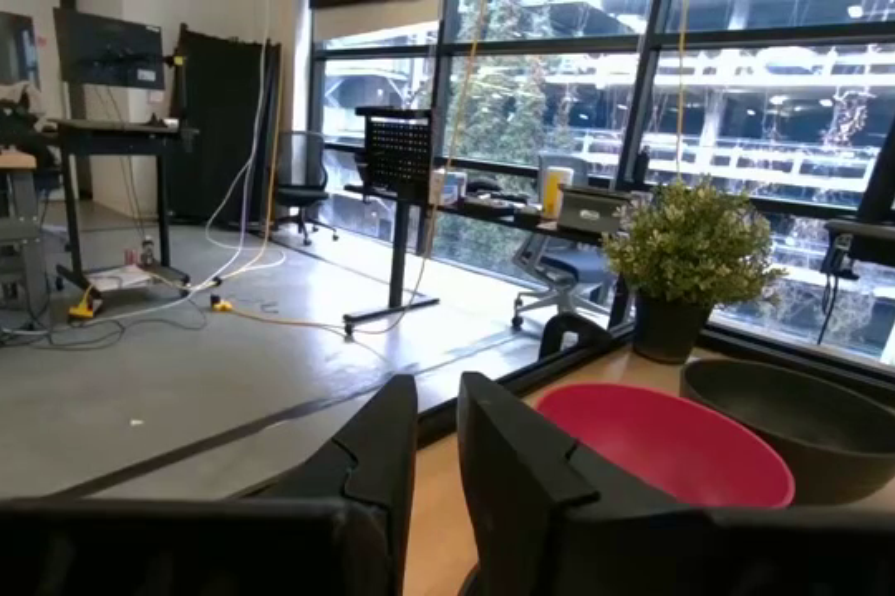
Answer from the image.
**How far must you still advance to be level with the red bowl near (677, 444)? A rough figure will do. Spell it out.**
Two hundred thirty-seven millimetres.

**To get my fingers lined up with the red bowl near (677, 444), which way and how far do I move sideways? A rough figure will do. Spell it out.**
Right: two hundred millimetres.

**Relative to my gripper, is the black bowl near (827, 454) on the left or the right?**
Right.

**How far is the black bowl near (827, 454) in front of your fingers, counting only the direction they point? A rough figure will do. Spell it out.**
Two hundred millimetres.

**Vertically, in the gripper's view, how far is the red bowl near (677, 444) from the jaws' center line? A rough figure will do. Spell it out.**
Down: one hundred seventy-five millimetres.

